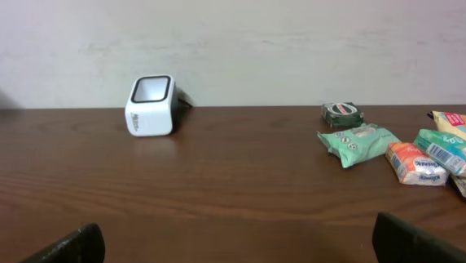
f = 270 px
How far past the fingertips, in the pointing direction, is the green packet at x=360, y=143? 29.1 cm.
Is the teal packet at x=452, y=152 inside 20 cm of the manipulator's finger tips? (yes/no) No.
Do we move right or left to line up with the green packet at x=360, y=143? Right.
